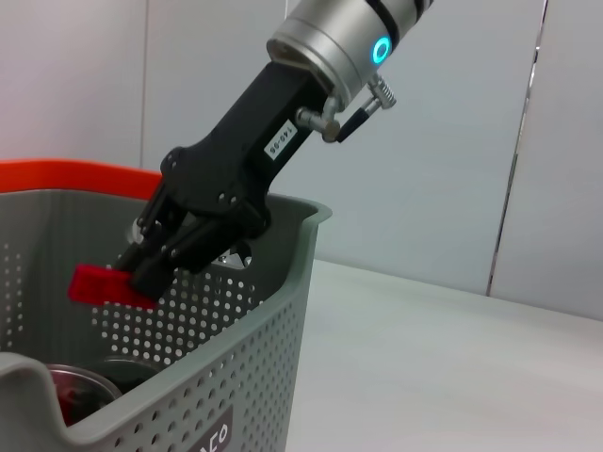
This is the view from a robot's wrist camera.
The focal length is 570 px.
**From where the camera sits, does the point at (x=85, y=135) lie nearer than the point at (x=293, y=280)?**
No

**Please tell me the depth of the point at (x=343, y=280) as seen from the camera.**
~33.6 inches

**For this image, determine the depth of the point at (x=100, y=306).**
~19.1 inches

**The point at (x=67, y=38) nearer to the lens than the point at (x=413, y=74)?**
Yes

